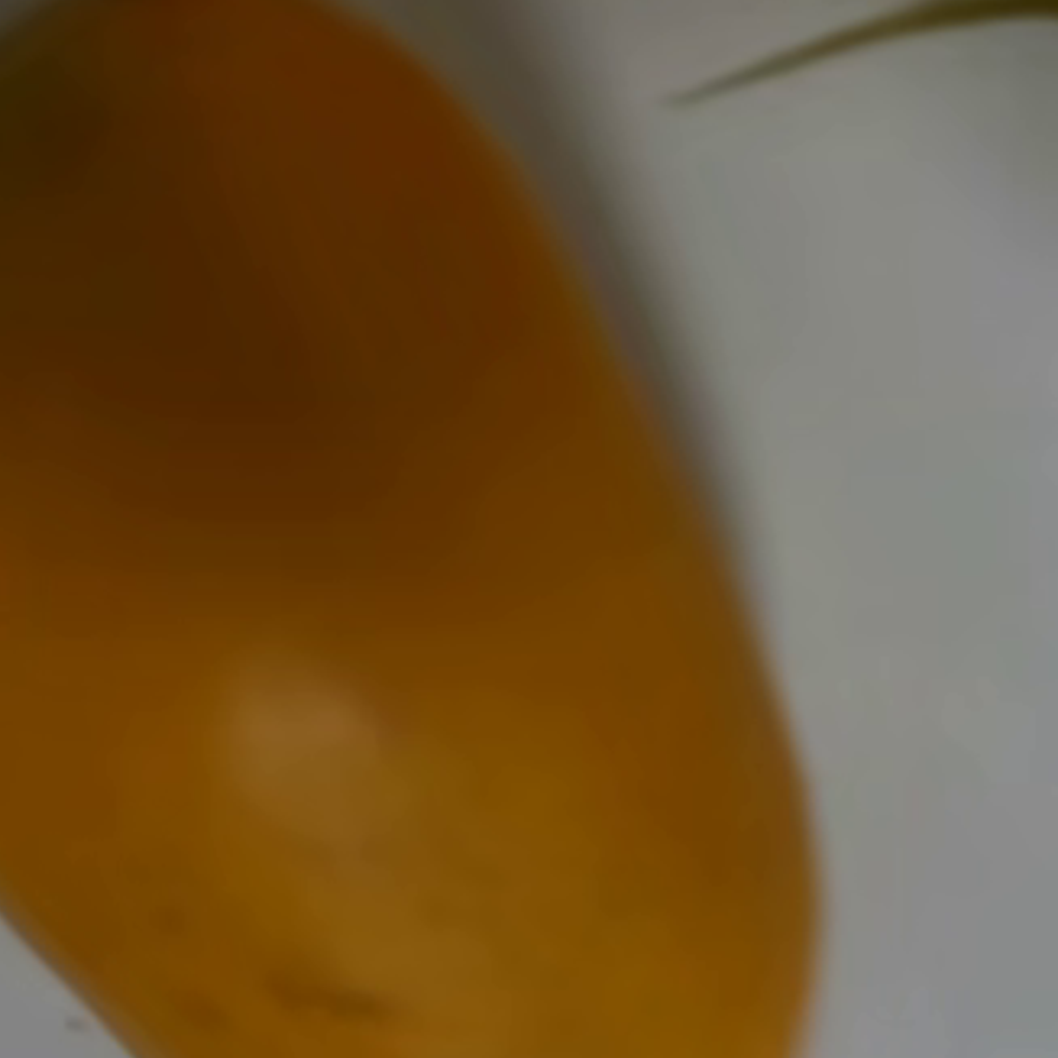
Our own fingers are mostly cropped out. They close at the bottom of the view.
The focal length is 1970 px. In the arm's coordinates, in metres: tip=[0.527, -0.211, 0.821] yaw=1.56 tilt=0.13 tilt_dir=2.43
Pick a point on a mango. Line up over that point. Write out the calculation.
Mango: at (292, 622)
Going straight down, the gripper lands at: (593, 871)
Offset right in the image ≈ -0.020 m
Offset up in the image ≈ 0.021 m
Image right, in the arm's axes = (cos(yaw), sin(yaw)) = (cos(1.56), sin(1.56)) = (0.011, 1.000)
Image up, in the arm's axes = (-sin(yaw), cos(yaw)) = (-1.000, 0.011)
Move = offset right * image right + offset up * image up = -0.020 * (0.011, 1.000) + 0.021 * (-1.000, 0.011) = (-0.021, -0.020) m
New position = tip + move = (0.527, -0.211) + (-0.021, -0.020) = (0.506, -0.231) m
Distance to move = sqrt((-0.021)^2 + (-0.020)^2) = 0.029 m
Lined up to begin with (within 0.02 m)? 0.029 >= 0.02, so no
